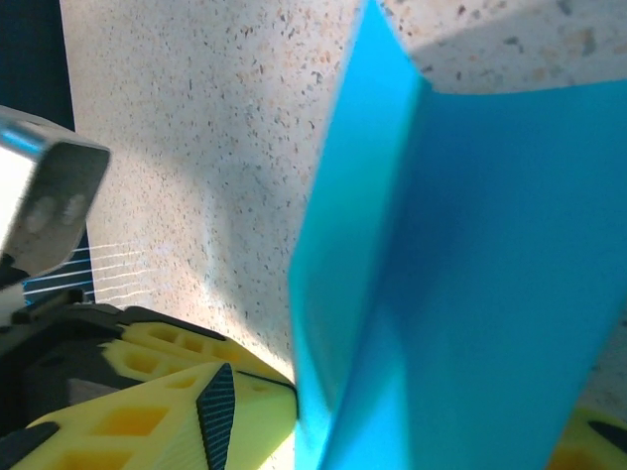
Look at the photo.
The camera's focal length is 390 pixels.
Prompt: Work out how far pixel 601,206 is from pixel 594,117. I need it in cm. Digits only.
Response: 1.6

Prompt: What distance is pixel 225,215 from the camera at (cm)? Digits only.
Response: 19.6

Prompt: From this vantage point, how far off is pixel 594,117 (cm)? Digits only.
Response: 7.0

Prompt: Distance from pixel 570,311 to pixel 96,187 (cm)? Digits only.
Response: 14.4

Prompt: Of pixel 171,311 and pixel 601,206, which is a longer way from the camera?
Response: pixel 171,311

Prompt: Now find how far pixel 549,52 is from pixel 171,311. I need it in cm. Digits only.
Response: 28.0

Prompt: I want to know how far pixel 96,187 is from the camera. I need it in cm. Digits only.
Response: 13.6

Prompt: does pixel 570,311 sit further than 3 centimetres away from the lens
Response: Yes.

